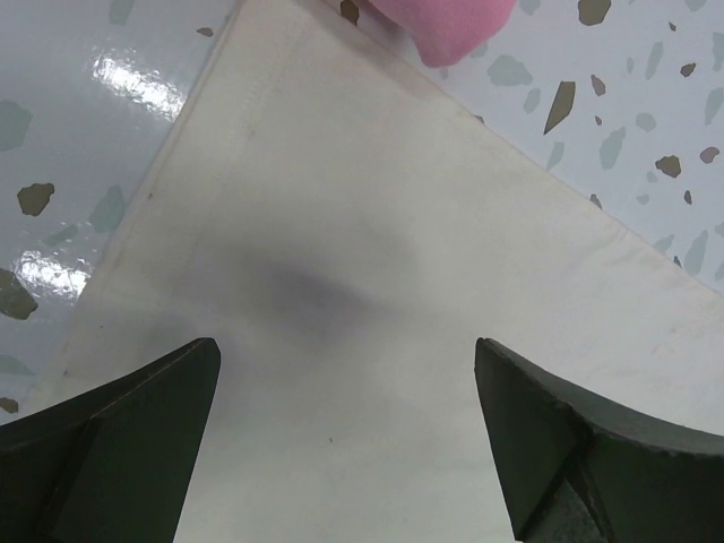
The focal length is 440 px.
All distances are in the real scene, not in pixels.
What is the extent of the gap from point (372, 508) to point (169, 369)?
14.2 cm

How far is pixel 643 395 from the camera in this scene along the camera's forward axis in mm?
256

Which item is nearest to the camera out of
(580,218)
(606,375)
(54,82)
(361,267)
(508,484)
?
(508,484)

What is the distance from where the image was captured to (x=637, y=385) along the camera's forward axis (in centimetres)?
25.2

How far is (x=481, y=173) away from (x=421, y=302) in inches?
2.46

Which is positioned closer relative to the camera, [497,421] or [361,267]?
[497,421]

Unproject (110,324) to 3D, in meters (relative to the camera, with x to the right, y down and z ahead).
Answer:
(-0.093, 0.018, 0.157)

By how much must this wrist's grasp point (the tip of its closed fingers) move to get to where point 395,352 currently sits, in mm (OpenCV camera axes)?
(20, 10, 48)

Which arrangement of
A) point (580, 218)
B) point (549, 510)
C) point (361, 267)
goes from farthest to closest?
1. point (580, 218)
2. point (361, 267)
3. point (549, 510)

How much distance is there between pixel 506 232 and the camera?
203 mm

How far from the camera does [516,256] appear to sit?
0.681ft

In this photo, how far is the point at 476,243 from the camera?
7.85 inches

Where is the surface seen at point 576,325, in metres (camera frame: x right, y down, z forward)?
(0.108, 0.026, 0.228)

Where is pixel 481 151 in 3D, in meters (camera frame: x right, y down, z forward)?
(0.049, -0.054, 0.191)

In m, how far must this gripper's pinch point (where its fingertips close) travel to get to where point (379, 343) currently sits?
0.047

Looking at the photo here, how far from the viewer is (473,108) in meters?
0.186

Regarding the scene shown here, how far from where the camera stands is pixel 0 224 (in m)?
0.141

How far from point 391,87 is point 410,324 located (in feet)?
0.324

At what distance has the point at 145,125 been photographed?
0.487 feet

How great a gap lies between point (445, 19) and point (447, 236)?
89 mm

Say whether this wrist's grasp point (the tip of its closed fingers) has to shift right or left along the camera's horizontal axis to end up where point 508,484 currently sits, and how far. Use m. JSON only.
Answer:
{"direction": "right", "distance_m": 0.044}

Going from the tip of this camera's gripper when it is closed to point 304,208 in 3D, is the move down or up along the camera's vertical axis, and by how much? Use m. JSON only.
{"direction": "up", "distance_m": 0.050}

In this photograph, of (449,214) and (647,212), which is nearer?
(449,214)

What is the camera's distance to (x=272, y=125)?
0.530 feet

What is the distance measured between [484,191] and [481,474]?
144 millimetres

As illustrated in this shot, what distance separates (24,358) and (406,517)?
17.8 centimetres
